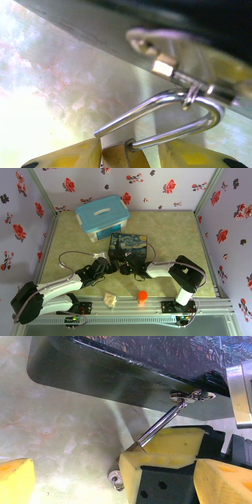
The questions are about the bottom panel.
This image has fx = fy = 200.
move to the key at pixel (115, 478) in tool frame: Right 0.001 m, then down 0.086 m, then forward 0.055 m
end effector to the shackle at pixel (163, 424) axial: 0.079 m
the shackle at pixel (163, 424) lateral side: Right
